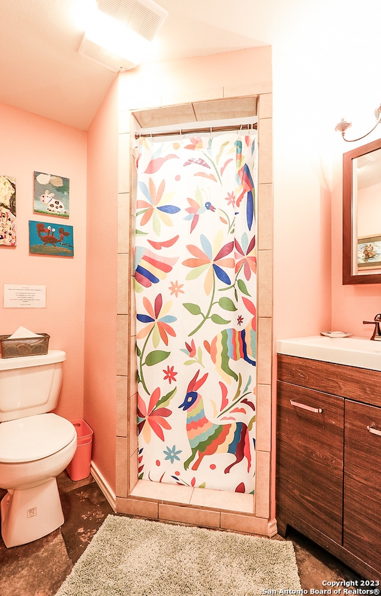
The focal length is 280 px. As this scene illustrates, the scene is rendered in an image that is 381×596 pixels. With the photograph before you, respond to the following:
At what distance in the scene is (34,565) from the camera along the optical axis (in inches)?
49.3

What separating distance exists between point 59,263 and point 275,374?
1.65 m

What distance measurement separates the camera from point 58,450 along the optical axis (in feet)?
4.49

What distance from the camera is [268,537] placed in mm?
1375

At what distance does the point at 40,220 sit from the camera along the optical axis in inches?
78.5

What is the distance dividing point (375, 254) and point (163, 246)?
117cm

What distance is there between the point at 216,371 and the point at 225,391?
0.12 m

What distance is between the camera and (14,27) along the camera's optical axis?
1339 millimetres

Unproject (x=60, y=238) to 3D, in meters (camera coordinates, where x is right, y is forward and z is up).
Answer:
(-0.94, 2.06, 0.43)

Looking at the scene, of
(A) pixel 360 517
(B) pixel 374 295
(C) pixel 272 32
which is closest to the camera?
(A) pixel 360 517

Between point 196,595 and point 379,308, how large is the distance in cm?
156

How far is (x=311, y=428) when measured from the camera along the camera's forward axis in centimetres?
127

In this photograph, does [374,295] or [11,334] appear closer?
[374,295]

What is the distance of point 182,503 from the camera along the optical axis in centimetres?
149

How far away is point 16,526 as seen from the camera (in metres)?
1.36

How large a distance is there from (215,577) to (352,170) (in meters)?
2.09

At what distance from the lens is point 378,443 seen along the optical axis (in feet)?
3.46

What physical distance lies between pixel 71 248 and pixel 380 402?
6.70ft

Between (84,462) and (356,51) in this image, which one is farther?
(84,462)

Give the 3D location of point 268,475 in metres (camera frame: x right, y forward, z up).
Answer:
(0.38, 1.38, -0.86)

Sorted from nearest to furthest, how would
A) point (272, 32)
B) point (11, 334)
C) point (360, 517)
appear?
point (360, 517), point (272, 32), point (11, 334)

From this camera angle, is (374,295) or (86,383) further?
(86,383)

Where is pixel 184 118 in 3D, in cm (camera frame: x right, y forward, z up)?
(-3, 158, 99)
